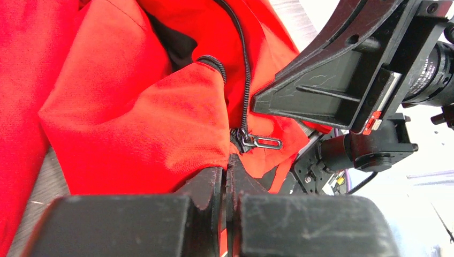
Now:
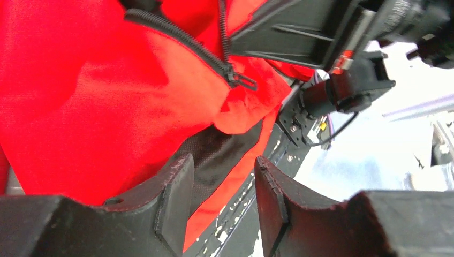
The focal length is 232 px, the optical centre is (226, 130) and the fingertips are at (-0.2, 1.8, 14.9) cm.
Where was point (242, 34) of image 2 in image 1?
[266, 93]
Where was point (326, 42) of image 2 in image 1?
[352, 102]
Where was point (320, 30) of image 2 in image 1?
[345, 91]
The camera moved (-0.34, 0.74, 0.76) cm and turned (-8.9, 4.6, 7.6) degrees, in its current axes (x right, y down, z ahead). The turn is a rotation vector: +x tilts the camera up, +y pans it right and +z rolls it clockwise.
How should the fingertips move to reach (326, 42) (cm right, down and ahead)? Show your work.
Same point in image 1: (352, 102)
Lens distortion: too large to triangulate
Estimated depth: about 17.8 cm
Right of the camera = (x - centre x) * depth / focal length = (326 - 226) * 17.8 / 232 = 7.7 cm
Down from the camera = (y - centre y) * depth / focal length = (42 - 130) * 17.8 / 232 = -6.8 cm
Offset = (right, down, depth) - fingertips = (7.7, -6.8, 17.8) - (-0.2, 1.8, 14.9) = (7.9, -8.6, 2.9) cm
Between the fingers? no
